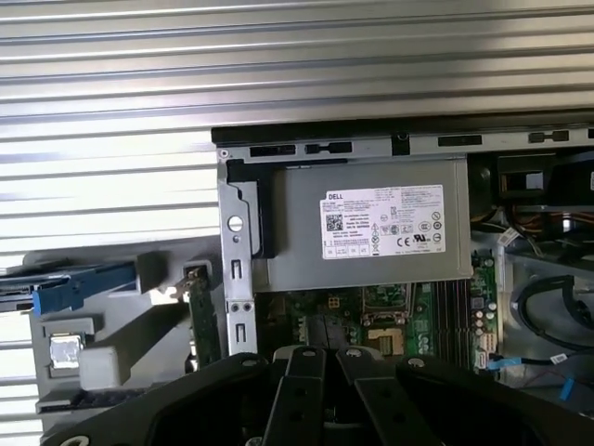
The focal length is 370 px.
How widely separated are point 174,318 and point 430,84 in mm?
362

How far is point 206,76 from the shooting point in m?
0.38

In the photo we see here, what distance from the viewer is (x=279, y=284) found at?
0.23 m

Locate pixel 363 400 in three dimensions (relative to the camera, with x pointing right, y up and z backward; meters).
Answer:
(0.016, -0.043, -0.090)

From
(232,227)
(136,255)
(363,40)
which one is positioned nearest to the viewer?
(232,227)

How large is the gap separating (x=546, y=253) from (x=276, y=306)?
0.861 ft

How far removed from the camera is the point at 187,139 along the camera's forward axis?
382 mm

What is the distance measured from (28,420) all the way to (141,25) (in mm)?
439

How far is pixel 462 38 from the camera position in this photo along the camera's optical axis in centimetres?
37.9

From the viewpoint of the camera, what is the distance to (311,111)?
38.1 cm

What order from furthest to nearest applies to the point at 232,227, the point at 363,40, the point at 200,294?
the point at 363,40 > the point at 200,294 > the point at 232,227

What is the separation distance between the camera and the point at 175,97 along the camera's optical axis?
14.96 inches

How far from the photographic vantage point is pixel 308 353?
0.12 meters

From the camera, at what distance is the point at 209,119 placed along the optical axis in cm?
38.1

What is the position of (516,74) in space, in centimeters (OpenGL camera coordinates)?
(23.1, 16.1, -38.2)

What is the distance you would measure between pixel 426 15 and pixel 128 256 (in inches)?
15.80

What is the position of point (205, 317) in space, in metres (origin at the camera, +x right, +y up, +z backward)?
(-0.083, -0.081, -0.329)

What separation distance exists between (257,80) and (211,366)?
332 millimetres

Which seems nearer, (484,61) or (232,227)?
(232,227)

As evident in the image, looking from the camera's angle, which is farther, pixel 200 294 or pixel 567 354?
pixel 567 354

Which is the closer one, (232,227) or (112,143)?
(232,227)

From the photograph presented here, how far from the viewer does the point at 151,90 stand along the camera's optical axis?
14.95 inches

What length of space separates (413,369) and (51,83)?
0.44 meters
